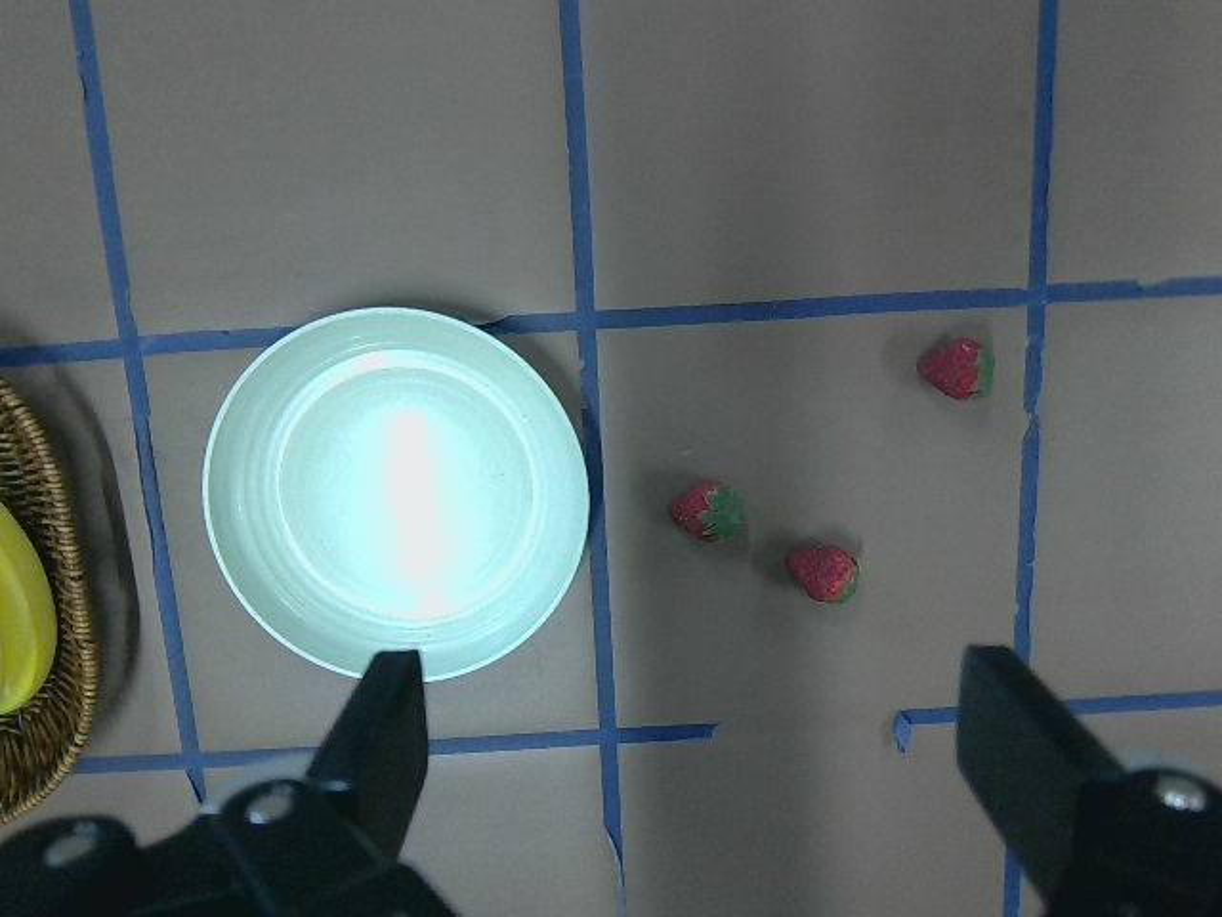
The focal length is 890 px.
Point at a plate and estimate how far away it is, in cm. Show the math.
Position in the image: (396, 491)
Edge pixels: (203, 493), (587, 493)
Size in pixels = 587 - 203 = 384 px
Real size: about 19.7 cm
Distance from the camera = focal length * real size / size in pixels = 890 * 19.7 / 384 = 45.7 cm
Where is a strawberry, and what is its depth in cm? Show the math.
Position in the image: (957, 367)
Edge pixels: (925, 356), (992, 378)
Size in pixels = sqrt((992 - 925)^2 + (378 - 356)^2) = 71 px
Real size: about 3.5 cm
Distance from the camera = focal length * real size / size in pixels = 890 * 3.5 / 71 = 43.9 cm
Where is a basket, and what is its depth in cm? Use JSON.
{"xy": [44, 734], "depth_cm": 48.2}
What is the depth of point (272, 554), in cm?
47.5
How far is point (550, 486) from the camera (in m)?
0.473
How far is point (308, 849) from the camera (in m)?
0.093
